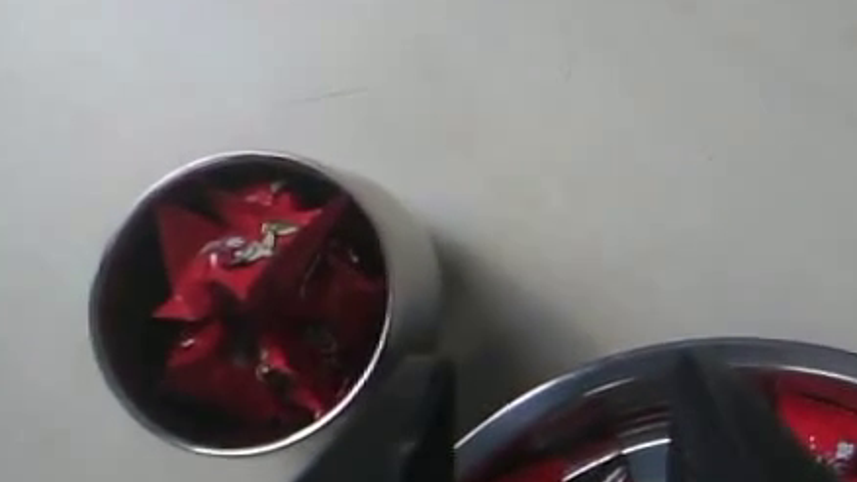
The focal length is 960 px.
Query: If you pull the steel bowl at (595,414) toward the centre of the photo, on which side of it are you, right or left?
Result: left
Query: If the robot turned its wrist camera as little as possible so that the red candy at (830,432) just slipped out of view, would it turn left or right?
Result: left
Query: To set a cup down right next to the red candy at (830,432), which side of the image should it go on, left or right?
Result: right
